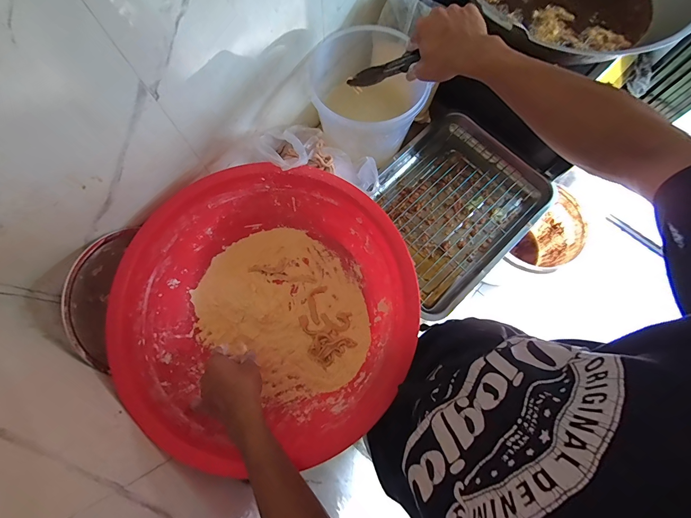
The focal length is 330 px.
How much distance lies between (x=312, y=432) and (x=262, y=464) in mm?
116

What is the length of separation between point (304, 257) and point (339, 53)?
0.39 m

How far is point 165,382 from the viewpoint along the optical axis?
1.638ft

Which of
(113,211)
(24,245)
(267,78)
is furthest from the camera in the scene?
(267,78)

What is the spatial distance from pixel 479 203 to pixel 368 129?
11.53 inches

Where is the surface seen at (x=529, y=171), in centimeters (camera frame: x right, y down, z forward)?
(38.1, -18.2, 69.5)

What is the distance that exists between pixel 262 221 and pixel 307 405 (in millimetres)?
341

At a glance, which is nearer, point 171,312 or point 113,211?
point 113,211

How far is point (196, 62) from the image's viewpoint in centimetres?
42.4

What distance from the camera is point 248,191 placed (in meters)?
0.56

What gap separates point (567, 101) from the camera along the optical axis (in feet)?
1.17

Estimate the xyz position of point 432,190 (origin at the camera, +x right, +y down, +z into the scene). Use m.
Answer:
(0.184, -0.146, 0.704)

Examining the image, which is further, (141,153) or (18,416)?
(141,153)

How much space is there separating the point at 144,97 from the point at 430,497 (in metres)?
0.52

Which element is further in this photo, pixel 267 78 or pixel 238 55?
pixel 267 78

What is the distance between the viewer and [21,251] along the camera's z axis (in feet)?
1.36

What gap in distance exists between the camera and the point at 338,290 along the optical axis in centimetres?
64.2

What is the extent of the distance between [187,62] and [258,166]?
0.16m

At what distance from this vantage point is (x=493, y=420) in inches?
11.40

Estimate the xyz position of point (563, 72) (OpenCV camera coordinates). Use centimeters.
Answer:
(23.5, -20.1, 36.1)

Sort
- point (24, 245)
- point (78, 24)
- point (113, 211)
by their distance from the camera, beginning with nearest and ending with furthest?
point (78, 24) < point (24, 245) < point (113, 211)

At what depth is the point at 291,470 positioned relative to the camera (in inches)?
15.20

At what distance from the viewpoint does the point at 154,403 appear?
460 millimetres
